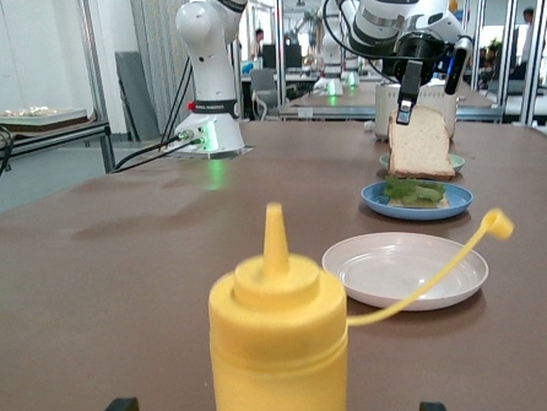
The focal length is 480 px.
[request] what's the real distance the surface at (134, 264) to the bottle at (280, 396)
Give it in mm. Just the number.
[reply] 507
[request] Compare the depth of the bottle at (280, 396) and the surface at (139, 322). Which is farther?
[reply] surface at (139, 322)
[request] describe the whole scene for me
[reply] A yellow squeeze bottle with its cap hanging off on a strap stands close to the camera on a brown table. Behind it are an empty pale plate, a blue plate with greens on it, and a slice of bread held upright near another plate by a robot gripper. A white robot arm base with green lights sits at the back left, with a lab or workshop space beyond.
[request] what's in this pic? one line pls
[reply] A yellow squeeze bottle, plates with sandwich ingredients and white robot arms at a brown table in a lab-like room.
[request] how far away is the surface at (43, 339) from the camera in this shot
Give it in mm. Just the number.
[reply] 488
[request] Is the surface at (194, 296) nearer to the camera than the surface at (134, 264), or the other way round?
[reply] surface at (194, 296)
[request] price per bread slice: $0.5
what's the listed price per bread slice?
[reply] It's listed at $0.5 per slice.
